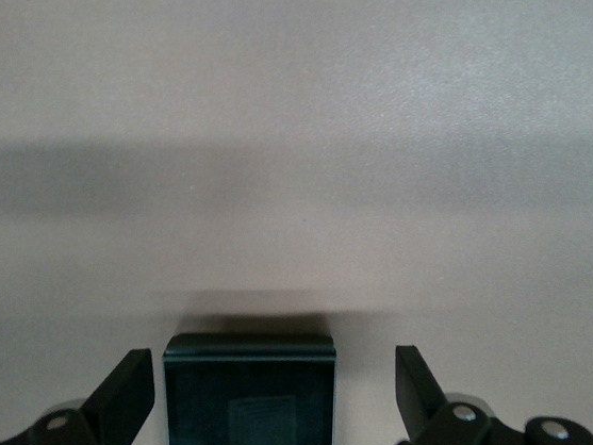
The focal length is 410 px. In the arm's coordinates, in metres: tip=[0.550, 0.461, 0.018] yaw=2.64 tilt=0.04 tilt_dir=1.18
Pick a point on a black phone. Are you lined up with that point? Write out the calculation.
Black phone: at (251, 399)
Going straight down, the gripper lands at: (275, 351)
Error right in the picture ≈ -0.010 m
Error up in the picture ≈ -0.023 m
Picture right, in the arm's axes = (cos(yaw), sin(yaw)) = (cos(2.64), sin(2.64)) = (-0.877, 0.481)
Picture up, in the arm's axes = (-sin(yaw), cos(yaw)) = (-0.481, -0.877)
Move = error right * picture right + error up * picture up = -0.010 * (-0.877, 0.481) + (-0.023) * (-0.481, -0.877) = (0.020, 0.015) m
Goal = tip + move = (0.550, 0.461) + (0.020, 0.015) = (0.570, 0.476) m
Length of the move = sqrt(0.020^2 + 0.015^2) = 0.025 m
Lined up (within 0.02 m)? 0.025 >= 0.02, so no
